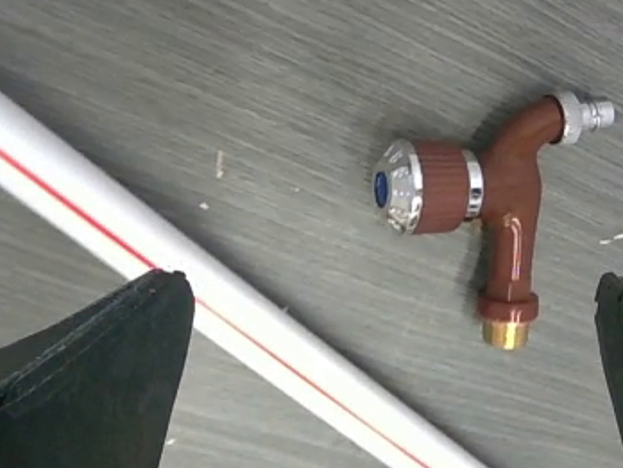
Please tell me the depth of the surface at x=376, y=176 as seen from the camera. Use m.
Looks like 0.28 m.
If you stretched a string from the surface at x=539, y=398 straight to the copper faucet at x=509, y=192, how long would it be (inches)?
It's about 5 in.
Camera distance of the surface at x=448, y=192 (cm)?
About 26 cm from the camera.
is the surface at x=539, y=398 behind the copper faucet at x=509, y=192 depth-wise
Yes.
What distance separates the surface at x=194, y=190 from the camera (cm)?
Roughly 29 cm from the viewpoint.
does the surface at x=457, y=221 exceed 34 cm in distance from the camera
No.
